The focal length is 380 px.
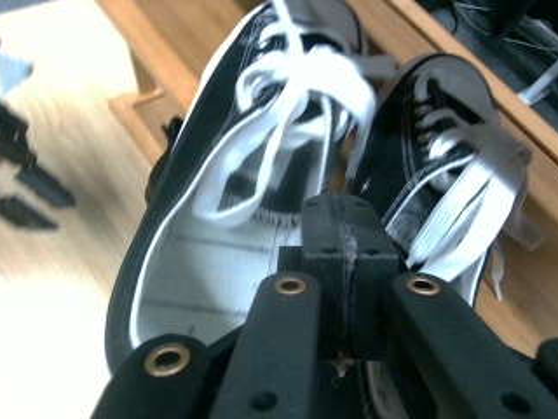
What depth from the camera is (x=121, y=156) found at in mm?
420

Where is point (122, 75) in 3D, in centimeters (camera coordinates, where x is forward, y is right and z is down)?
(46.8, -19.0, -16.3)

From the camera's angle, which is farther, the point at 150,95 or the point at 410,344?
the point at 150,95

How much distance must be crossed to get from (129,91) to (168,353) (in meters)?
0.452

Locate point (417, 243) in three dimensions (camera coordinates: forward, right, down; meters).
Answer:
(0.148, 0.055, 0.013)

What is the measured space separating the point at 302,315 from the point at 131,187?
378 millimetres

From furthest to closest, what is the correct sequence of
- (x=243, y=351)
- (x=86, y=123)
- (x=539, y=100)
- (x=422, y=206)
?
1. (x=539, y=100)
2. (x=86, y=123)
3. (x=422, y=206)
4. (x=243, y=351)

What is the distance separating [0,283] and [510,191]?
15.76 inches

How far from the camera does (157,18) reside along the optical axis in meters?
0.261

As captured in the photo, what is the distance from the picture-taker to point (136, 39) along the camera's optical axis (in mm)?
249

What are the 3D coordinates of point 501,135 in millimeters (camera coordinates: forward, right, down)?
(151, 91, -30)

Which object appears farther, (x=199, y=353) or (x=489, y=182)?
(x=489, y=182)

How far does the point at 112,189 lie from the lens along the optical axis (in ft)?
1.318

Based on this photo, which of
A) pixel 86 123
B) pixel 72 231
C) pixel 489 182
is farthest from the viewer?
pixel 86 123

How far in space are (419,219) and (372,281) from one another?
85 millimetres

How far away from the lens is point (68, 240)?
372mm

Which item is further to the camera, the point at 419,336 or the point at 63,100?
the point at 63,100

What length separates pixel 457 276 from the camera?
0.136 meters

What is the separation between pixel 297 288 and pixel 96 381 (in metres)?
0.320

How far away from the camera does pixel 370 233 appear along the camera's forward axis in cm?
9.2

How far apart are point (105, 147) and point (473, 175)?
390mm

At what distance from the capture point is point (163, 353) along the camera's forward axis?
0.200ft

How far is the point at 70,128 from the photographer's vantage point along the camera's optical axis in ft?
1.396
